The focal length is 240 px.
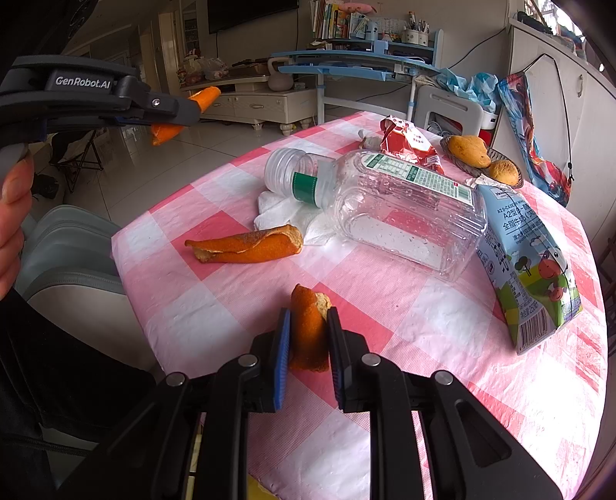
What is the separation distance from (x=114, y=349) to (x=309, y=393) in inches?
17.70

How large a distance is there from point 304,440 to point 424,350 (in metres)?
0.08

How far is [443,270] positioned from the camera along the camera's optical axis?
0.449 feet

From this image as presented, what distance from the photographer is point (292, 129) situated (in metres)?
1.45

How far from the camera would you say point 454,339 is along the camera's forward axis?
0.12m

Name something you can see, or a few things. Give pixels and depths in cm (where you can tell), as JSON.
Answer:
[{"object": "shorter orange peel", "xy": [308, 326], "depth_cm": 10.6}, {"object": "milk carton", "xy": [528, 258]}, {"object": "empty clear plastic bottle", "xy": [389, 207]}, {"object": "pink checked tablecloth", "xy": [215, 315], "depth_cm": 13.0}, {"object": "white tissue", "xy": [277, 209], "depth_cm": 17.9}, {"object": "red snack wrapper", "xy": [408, 145], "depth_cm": 23.0}]

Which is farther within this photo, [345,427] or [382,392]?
[345,427]

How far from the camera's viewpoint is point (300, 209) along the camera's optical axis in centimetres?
18.3

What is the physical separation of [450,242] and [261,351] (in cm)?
11.5

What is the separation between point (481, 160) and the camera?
0.798ft

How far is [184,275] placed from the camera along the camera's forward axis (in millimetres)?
148

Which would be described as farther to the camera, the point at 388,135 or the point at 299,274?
the point at 388,135

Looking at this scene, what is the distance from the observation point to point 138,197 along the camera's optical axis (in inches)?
41.46

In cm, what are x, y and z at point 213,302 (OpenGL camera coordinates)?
(-5.8, -2.7, -13.5)

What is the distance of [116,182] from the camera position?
4.135 ft

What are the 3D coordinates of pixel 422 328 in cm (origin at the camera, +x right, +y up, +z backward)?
(6.7, -4.1, -12.3)

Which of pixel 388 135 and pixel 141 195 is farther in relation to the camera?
pixel 141 195

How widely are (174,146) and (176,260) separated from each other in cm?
189.8
